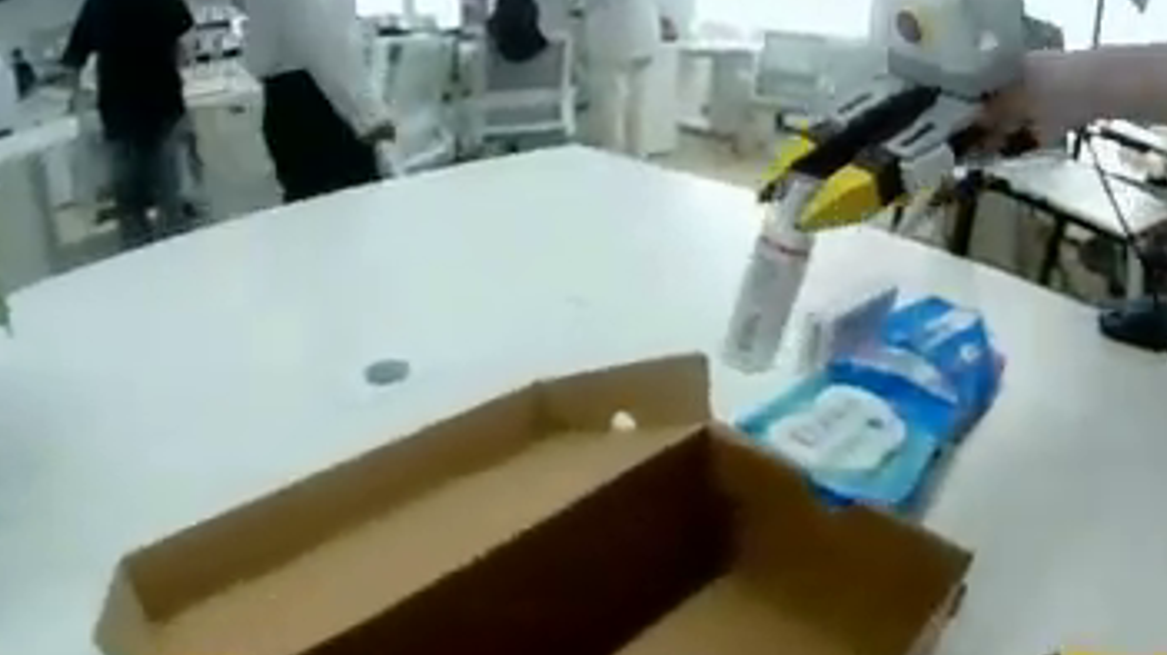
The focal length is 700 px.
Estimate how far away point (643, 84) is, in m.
3.82
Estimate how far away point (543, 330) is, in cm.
64.0
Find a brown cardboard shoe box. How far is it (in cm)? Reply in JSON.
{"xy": [566, 646], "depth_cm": 32.3}
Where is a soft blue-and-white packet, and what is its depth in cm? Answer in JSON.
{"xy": [869, 423], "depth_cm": 45.6}
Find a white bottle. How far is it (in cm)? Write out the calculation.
Pixel: (779, 257)
Endpoints: (742, 370), (805, 181)
Size in the image = sqrt((805 - 742)**2 + (370 - 181)**2) = 199 px
Actual size ~ 11.7 cm
Distance from the camera = focal length * actual size / size in the image = 700 * 11.7 / 199 = 41.2 cm
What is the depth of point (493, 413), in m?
0.45
